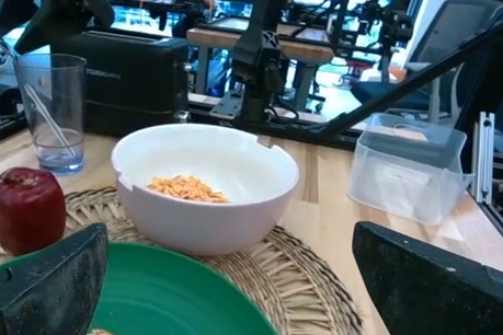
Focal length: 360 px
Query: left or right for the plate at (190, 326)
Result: left
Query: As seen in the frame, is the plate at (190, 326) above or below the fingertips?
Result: below
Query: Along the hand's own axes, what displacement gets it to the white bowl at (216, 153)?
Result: right: 0.9 cm, then down: 6.5 cm, then forward: 32.3 cm
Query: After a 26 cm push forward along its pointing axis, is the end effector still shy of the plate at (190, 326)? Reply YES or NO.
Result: NO
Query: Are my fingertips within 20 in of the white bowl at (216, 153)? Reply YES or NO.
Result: YES
